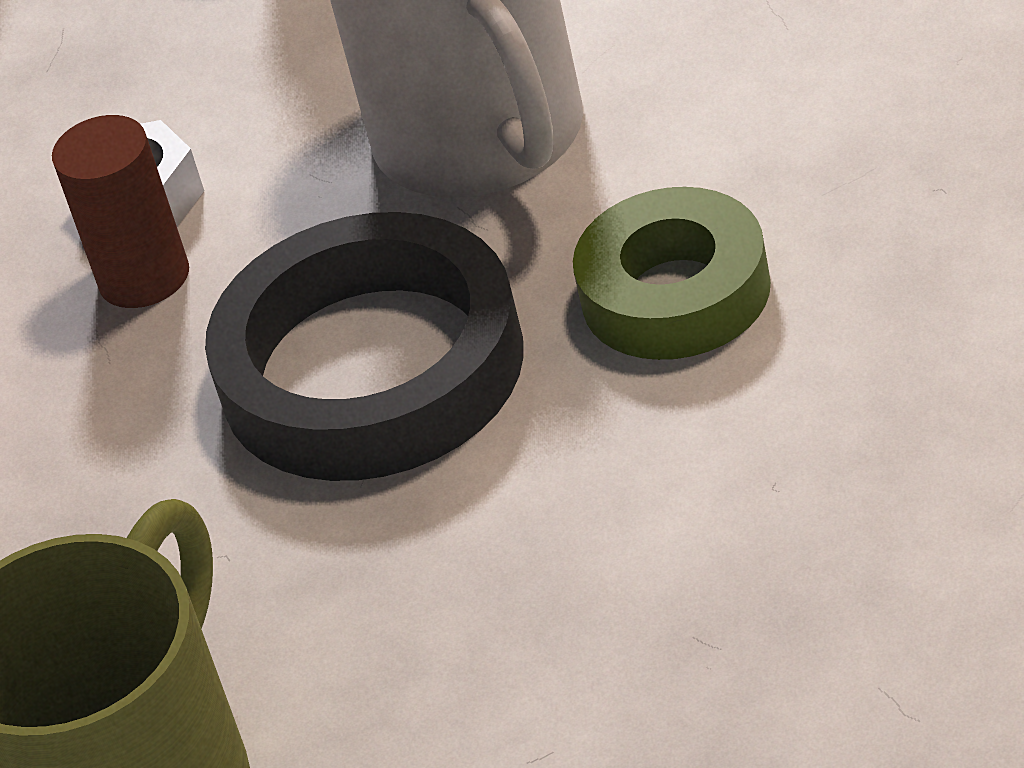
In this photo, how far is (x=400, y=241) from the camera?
1152mm

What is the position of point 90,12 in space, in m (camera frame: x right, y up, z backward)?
(-0.162, 0.143, -1.317)

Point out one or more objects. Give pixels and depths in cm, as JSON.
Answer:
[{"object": "mug", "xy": [107, 645], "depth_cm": 103.6}]

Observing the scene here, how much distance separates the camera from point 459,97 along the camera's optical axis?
1168 millimetres

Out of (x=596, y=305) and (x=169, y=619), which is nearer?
(x=169, y=619)

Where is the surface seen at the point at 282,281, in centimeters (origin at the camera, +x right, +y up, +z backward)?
(-7.7, 3.5, -115.3)

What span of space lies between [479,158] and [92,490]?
180 millimetres

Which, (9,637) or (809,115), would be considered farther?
(809,115)

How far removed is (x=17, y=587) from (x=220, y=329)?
15.7 cm

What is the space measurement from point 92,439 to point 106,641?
4.99 inches

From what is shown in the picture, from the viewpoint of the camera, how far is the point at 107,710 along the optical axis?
95.4cm

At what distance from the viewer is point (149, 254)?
1.175 metres

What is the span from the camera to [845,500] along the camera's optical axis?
1063 millimetres

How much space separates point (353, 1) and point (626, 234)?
121 mm

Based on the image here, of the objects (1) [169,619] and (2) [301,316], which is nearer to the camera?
(1) [169,619]

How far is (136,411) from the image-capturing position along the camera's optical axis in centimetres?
115.1

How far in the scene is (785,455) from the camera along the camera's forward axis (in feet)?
3.550

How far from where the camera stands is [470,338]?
3.646 feet
